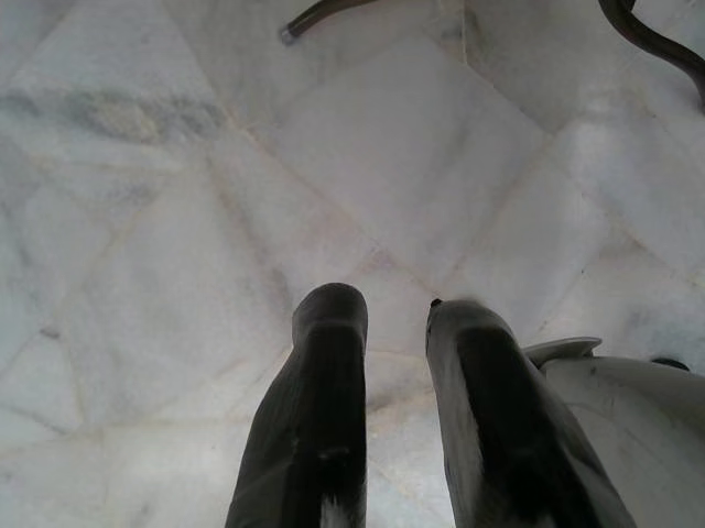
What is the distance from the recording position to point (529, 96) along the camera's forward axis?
0.64 meters

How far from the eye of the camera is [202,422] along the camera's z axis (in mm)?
638

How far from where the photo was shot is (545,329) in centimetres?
61.4

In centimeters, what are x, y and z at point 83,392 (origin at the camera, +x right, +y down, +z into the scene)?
(-40.1, 18.6, 64.9)

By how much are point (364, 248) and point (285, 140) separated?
19.7cm

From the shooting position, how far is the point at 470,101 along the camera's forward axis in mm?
641

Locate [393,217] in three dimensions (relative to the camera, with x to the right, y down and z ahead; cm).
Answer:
(5.2, -6.9, 63.7)

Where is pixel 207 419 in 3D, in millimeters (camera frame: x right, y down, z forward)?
(-214, 221, 638)

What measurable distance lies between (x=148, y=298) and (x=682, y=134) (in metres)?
0.80

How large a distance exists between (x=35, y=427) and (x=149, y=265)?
288 millimetres

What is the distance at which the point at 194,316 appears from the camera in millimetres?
647

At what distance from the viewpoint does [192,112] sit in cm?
66.7

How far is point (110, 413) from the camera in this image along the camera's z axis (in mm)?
645

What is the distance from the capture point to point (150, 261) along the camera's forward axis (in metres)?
0.66

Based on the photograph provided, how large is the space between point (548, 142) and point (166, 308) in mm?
597

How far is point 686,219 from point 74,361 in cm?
89.6

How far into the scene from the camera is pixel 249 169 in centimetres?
65.6

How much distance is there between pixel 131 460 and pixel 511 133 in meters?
0.72
